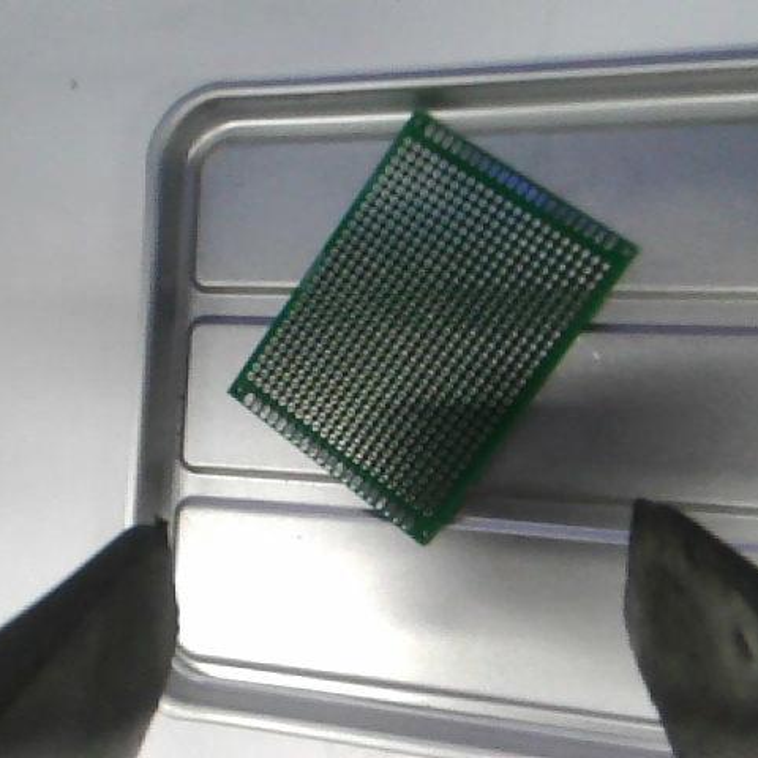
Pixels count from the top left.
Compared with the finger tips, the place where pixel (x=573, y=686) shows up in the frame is lower.
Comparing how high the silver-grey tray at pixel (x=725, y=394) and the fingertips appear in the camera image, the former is higher.
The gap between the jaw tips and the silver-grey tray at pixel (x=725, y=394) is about 85 millimeters.
